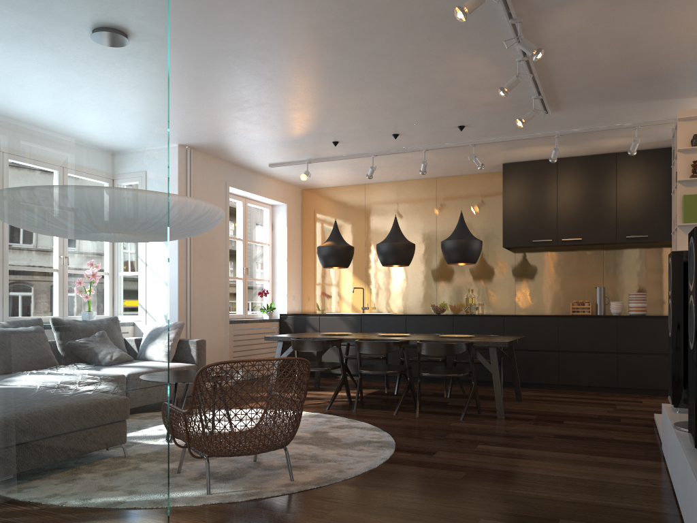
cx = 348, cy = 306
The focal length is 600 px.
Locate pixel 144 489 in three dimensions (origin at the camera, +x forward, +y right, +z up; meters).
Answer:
(2.38, -0.81, -0.72)

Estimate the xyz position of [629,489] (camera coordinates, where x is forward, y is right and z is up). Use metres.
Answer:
(3.24, 1.51, -0.99)

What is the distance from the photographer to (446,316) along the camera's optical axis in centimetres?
763

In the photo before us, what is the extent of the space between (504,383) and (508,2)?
15.8ft

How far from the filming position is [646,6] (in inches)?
142

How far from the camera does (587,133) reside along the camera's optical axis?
247 inches

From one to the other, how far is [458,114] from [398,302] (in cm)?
345

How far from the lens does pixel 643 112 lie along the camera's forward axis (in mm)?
5575

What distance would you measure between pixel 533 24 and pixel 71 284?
10.5ft

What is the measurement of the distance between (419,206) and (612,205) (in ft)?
8.38

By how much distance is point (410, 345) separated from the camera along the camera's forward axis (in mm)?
7805

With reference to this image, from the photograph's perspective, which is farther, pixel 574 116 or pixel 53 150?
pixel 574 116

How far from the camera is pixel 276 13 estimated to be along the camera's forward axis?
3.70 m

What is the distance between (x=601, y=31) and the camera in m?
3.95

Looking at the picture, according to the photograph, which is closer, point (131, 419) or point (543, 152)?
point (131, 419)

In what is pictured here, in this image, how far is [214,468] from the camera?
3.64 metres

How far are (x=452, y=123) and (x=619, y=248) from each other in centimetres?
298

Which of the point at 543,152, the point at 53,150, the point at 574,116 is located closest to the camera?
the point at 53,150

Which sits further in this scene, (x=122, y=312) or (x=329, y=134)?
(x=329, y=134)

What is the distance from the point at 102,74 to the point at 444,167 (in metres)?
5.86

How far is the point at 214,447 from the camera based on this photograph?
3099 millimetres

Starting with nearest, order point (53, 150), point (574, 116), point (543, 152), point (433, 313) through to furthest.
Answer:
1. point (53, 150)
2. point (574, 116)
3. point (543, 152)
4. point (433, 313)

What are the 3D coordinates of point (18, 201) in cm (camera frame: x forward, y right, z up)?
(268, -147, 47)
